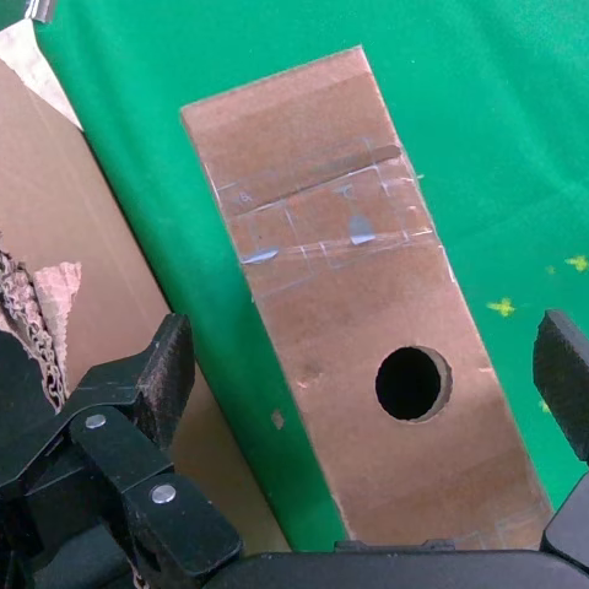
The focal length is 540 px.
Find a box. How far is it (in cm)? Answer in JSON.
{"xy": [360, 333], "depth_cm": 14.9}
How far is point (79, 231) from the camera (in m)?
0.266
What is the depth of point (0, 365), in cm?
38.2
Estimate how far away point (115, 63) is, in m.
0.370
